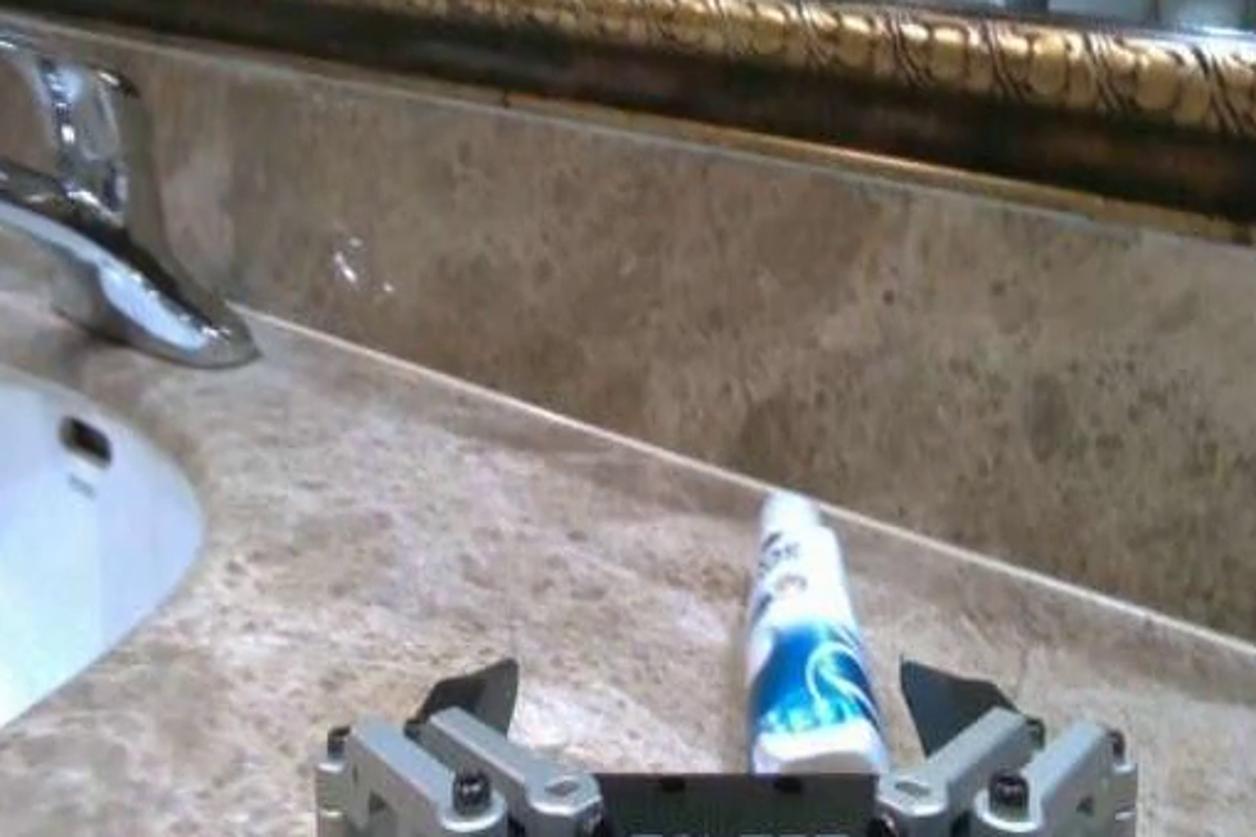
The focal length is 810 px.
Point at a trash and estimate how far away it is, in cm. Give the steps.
Position in the image: (806, 643)
Opposite edges: (745, 635), (859, 631)
Apparent size = √((859 − 745)² + (635 − 631)²) = 114 px
True size ≈ 3.4 cm
Distance from the camera = focal length × true size ÷ apparent size = 810 × 3.4 ÷ 114 = 24.2 cm
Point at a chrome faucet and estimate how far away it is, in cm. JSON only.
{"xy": [48, 225], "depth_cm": 42.1}
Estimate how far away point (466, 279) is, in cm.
46.0
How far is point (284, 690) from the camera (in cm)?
24.8
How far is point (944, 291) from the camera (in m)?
0.360
